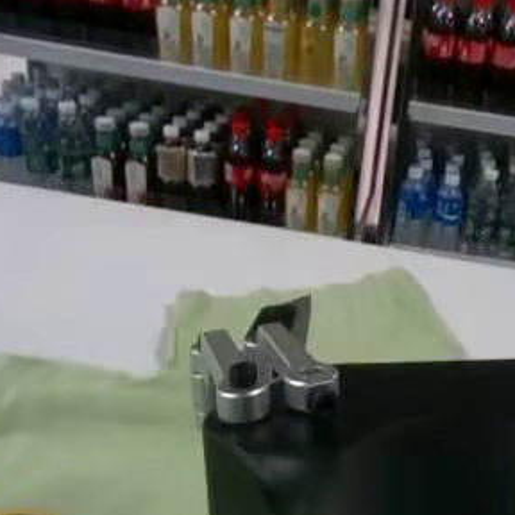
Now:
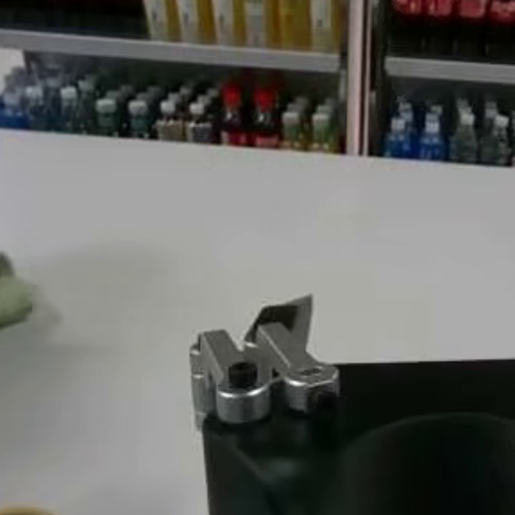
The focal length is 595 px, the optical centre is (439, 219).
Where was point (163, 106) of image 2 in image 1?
[166, 130]
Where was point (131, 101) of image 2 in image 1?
[132, 121]
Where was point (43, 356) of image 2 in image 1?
out of view
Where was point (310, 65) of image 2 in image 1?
[327, 102]
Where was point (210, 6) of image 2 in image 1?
[227, 30]
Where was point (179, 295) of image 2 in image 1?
[120, 481]
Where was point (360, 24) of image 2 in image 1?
[384, 63]
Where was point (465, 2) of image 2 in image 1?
[500, 51]
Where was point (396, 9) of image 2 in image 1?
[425, 52]
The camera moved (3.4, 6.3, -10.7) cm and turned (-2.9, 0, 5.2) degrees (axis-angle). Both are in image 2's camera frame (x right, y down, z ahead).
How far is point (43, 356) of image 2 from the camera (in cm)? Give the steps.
Same point in image 1: out of view, so can't triangulate
Estimated depth ~ 30.3 cm
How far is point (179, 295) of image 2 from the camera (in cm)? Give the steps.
Same point in image 1: (120, 481)
Lens distortion: small
Without the rotation = (120, 481) rotated by (2.9, 0, -5.2) degrees = (150, 473)
Disparity in y = 473 - 295 = 178 px
Pixels from centre = 473 - 219 = 254 px
Depth = (focal length * move down - pixels from centre * move ahead) / disparity = (595 * 6.3 - 254 * (-10.7)) / 178 = (3748.5 - (-2717.8)) / 178 = 6466.3 / 178 = 36.3 cm
